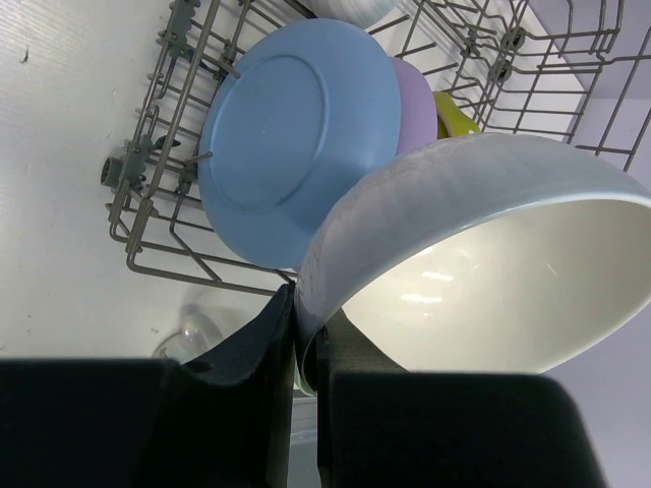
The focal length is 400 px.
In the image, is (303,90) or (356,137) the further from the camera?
(303,90)

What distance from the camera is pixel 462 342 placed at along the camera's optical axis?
178mm

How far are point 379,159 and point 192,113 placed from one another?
215 mm

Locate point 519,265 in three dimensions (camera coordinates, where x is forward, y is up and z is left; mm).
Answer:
(168, -8, -83)

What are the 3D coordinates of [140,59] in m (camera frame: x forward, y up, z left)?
(0.352, 0.167, 0.164)

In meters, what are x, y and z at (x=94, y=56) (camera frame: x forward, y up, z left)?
(0.332, 0.160, 0.194)

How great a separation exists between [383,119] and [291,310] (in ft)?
0.574

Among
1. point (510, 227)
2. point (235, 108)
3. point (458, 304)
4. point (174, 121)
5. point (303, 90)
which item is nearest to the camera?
point (510, 227)

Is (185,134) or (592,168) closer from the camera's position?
(592,168)

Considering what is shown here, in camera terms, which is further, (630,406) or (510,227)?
(630,406)

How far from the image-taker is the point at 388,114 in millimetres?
255

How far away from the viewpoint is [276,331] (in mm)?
98

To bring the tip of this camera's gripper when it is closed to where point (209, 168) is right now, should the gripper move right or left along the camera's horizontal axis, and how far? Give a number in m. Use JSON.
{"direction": "left", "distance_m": 0.089}

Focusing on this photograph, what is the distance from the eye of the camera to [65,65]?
32.3 cm

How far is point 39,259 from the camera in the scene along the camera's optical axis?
357mm

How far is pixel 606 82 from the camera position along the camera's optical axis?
0.780m

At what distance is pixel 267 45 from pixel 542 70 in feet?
1.784

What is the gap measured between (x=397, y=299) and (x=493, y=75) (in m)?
0.546

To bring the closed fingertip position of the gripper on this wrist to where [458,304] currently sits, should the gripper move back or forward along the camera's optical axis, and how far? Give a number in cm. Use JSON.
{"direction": "forward", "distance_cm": 3.3}

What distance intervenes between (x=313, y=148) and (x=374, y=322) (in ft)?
0.448

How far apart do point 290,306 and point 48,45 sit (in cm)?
33.5

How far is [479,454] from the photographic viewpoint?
29 mm

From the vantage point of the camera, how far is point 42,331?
379 mm

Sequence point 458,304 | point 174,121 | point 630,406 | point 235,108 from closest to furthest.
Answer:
1. point 458,304
2. point 174,121
3. point 235,108
4. point 630,406

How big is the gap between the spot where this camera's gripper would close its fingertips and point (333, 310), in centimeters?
5.0

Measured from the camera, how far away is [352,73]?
259 mm

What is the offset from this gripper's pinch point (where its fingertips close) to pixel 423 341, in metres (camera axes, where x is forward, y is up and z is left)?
(0.030, -0.025, -0.051)
